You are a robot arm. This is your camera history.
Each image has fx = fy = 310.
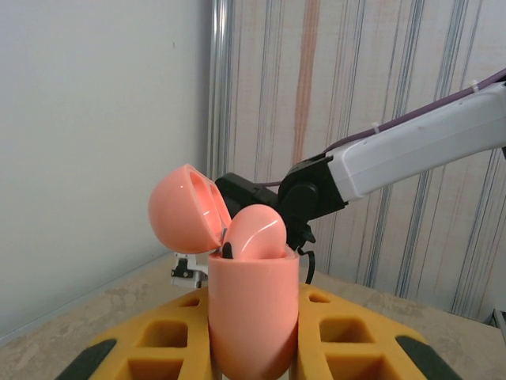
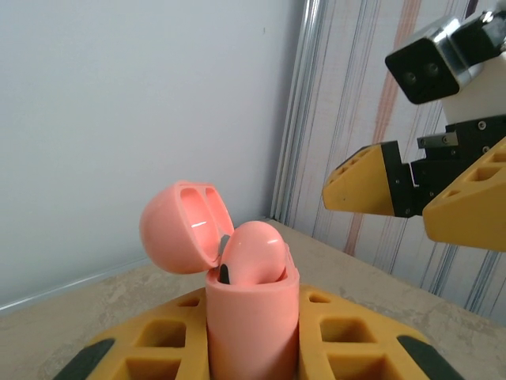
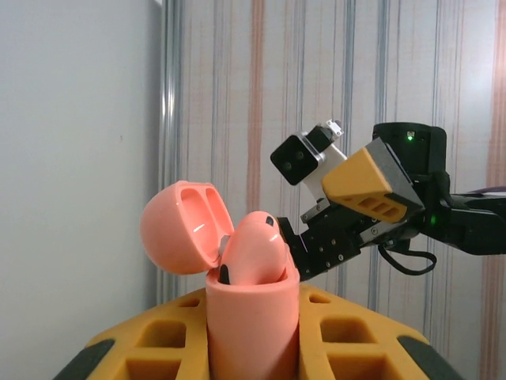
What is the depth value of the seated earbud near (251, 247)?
6.8 centimetres.

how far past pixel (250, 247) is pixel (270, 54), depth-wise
71.9 centimetres.

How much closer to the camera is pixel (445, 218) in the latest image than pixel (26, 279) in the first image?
29.0 centimetres.

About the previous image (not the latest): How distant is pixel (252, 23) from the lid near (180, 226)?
82.9 centimetres.

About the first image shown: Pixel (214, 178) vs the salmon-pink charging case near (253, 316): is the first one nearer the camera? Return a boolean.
False

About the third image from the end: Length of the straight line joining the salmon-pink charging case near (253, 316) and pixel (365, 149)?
29.2 centimetres.

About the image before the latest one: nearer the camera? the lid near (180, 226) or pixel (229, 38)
The lid near (180, 226).

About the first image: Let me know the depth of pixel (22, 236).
56.8 centimetres.

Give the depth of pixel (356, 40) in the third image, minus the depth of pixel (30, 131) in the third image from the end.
17.2 centimetres.

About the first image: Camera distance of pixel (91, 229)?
68.9 centimetres.

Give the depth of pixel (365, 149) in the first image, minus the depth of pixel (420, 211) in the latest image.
11.3 centimetres.

